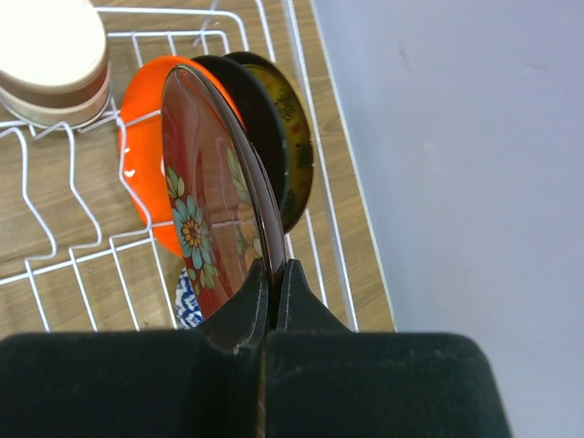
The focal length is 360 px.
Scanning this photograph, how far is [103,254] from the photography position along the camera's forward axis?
307 mm

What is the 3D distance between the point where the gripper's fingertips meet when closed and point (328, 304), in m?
0.295

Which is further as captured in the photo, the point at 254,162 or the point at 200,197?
the point at 200,197

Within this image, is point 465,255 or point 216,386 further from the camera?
point 465,255

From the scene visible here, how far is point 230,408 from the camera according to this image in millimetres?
56

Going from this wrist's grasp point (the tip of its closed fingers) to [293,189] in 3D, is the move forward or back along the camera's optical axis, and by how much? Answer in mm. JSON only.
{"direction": "forward", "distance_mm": 106}

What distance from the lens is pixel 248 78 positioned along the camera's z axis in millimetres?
237

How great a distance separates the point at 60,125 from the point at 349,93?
32.1cm

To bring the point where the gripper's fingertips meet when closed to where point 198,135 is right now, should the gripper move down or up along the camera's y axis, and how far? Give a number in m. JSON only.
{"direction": "up", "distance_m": 0.063}

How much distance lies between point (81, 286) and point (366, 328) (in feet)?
1.071

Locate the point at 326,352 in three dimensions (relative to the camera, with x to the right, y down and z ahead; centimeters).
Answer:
(0.3, 1.2, 3.3)

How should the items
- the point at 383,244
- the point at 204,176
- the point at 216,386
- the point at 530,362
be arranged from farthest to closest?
the point at 383,244
the point at 530,362
the point at 204,176
the point at 216,386

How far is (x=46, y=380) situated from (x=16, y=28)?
0.773ft

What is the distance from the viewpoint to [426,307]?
1.568 ft

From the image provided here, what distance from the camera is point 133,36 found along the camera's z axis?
0.314 m

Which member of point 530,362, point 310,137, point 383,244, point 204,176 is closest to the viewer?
point 204,176

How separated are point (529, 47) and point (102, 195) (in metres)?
0.374

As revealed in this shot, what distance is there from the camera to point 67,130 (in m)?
0.265

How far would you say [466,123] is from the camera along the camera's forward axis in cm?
34.5

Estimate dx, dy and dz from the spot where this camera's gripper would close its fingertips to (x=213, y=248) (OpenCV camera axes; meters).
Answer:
(-0.042, -0.003, 0.061)

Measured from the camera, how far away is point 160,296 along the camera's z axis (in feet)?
1.098

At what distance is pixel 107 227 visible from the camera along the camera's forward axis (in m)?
0.311

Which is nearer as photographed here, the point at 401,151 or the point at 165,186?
the point at 165,186

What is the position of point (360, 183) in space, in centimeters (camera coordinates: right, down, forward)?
(9.1, -5.1, 49.4)

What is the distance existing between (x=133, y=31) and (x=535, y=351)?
0.505m

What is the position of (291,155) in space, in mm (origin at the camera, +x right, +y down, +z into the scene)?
(-2, -46, 255)

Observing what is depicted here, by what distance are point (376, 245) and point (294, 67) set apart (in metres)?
0.242
